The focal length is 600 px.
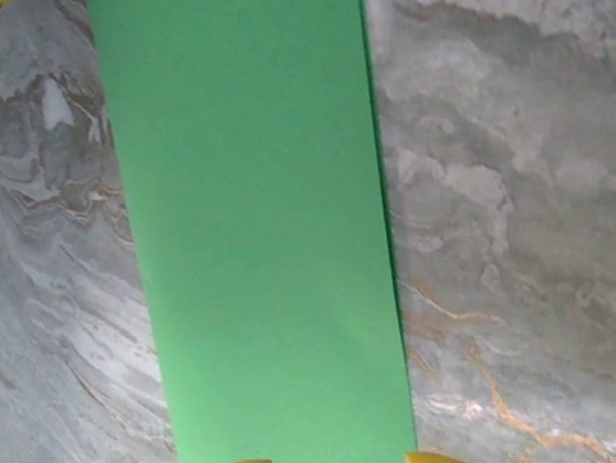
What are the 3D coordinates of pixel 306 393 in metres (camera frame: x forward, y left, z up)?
(0.155, 0.000, -0.043)

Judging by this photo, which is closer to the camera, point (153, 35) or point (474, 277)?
point (474, 277)

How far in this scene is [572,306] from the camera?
103mm

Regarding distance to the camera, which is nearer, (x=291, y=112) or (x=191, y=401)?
(x=291, y=112)

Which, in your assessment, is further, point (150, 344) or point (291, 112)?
point (150, 344)

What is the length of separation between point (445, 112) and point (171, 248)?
102mm

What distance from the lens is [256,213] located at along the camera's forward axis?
0.155 m

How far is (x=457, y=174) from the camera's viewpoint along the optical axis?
114mm

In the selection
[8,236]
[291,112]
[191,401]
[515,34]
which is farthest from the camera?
[8,236]

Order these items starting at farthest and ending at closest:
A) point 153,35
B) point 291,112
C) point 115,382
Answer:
point 115,382 → point 153,35 → point 291,112

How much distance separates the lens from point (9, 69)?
23.8cm

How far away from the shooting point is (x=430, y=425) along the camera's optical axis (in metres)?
0.129

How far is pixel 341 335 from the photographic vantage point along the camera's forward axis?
0.468 feet

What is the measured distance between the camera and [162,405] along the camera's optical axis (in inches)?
8.16

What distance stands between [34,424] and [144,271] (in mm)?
154

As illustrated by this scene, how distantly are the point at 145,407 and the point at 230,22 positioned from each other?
5.48 inches

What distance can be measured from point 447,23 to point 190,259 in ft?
0.337

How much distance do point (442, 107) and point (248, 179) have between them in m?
0.059

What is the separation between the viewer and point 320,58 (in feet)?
0.432

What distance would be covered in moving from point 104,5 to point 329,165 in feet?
0.322

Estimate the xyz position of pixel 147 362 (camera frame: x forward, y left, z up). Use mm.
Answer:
(209, 56, -46)

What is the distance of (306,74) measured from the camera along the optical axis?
0.135 metres

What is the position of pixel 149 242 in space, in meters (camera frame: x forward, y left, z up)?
(0.193, 0.051, -0.004)
